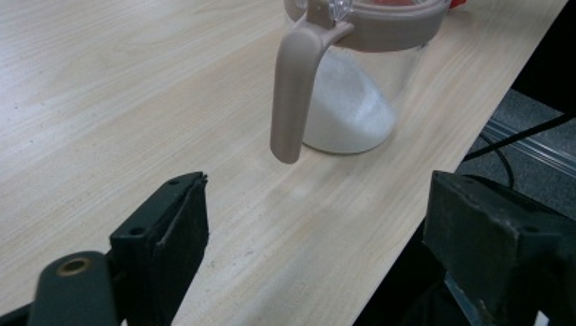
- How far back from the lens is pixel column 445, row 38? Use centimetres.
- around 30.0cm
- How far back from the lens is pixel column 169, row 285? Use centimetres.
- around 7.5cm
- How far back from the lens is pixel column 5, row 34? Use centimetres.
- around 26.3cm
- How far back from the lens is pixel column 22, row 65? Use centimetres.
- around 24.2cm
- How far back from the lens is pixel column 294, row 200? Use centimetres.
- around 18.4cm
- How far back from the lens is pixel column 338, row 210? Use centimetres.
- around 18.1cm
